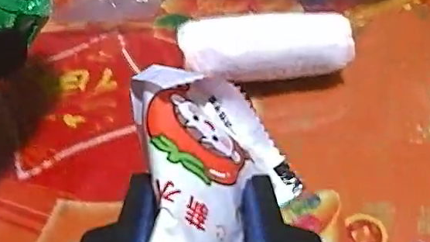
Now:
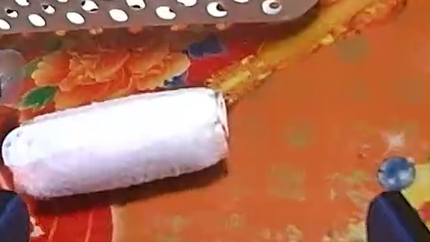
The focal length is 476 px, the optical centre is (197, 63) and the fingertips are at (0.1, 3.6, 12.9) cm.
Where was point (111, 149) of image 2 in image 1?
[271, 45]
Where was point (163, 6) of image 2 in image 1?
out of view
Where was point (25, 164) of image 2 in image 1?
[196, 50]
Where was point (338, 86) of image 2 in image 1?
[418, 36]
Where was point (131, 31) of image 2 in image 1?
out of view
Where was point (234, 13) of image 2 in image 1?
out of view
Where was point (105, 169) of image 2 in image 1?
[265, 59]
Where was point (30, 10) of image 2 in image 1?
out of view
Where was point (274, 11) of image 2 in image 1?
out of view
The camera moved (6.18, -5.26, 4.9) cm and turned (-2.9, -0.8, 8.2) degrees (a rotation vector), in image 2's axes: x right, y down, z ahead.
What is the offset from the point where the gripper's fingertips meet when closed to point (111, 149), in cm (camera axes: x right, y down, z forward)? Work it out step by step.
Same point in image 1: (271, 45)
Lens distortion: small
Corrected for the turn = (271, 45) rotated by (2.9, 0.8, -8.2) degrees = (273, 10)
Parallax in x = 273 − 111 = 162 px
Pixels from centre = 273 − 197 = 76 px
Depth = (focal length × move right − pixels from centre × move ahead) / parallax = (476 × 6.18 − 76 × 4.9) / 162 = (2941.68 − 372.4) / 162 = 2569.28 / 162 = 15.9 cm
Right of the camera = (x − centre x) × depth / focal length = (111 − 197) × 15.9 / 476 = -2.9 cm
Down from the camera = (y − centre y) × depth / focal length = (149 − 63) × 15.9 / 476 = 2.9 cm
From the fingertips = (right, down, depth) − fingertips = (-2.9, 2.9, 15.9) − (0.1, 3.6, 12.9) = (-3.0, -0.7, 3.0) cm
If I closed now, would that point be between the fingertips? no
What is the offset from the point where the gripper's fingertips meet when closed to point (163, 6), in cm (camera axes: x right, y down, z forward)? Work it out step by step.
Same point in image 1: out of view, so can't triangulate
Depth ≈ 20.5 cm
Right of the camera = (x − centre x) × depth / focal length = (163 − 197) × 20.5 / 476 = -1.5 cm
Down from the camera = (y − centre y) × depth / focal length = (6 − 63) × 20.5 / 476 = -2.5 cm
From the fingertips = (right, down, depth) − fingertips = (-1.5, -2.5, 20.5) − (0.1, 3.6, 12.9) = (-1.6, -6.1, 7.6) cm
If I closed now, would that point be between the fingertips? no
